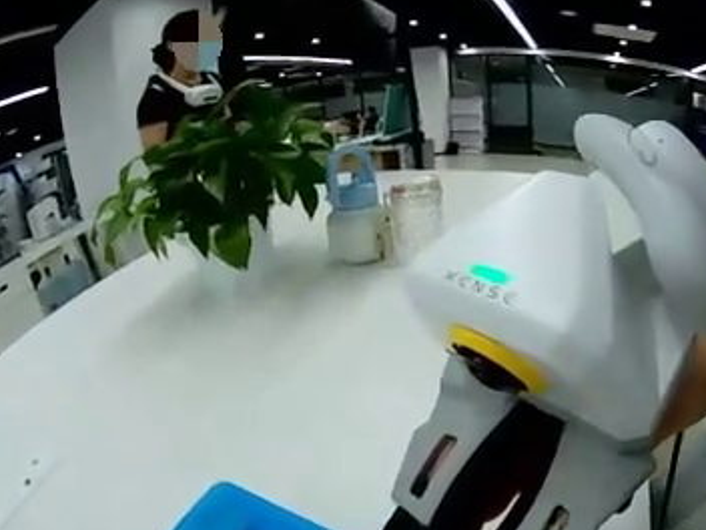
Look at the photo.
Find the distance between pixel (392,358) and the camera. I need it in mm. 444 mm
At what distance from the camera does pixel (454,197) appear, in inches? 43.0 in
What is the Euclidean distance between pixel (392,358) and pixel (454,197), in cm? 74.3 cm
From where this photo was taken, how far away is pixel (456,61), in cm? 488.7 cm
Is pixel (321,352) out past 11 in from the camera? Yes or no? Yes
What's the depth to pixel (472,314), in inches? 3.4 in
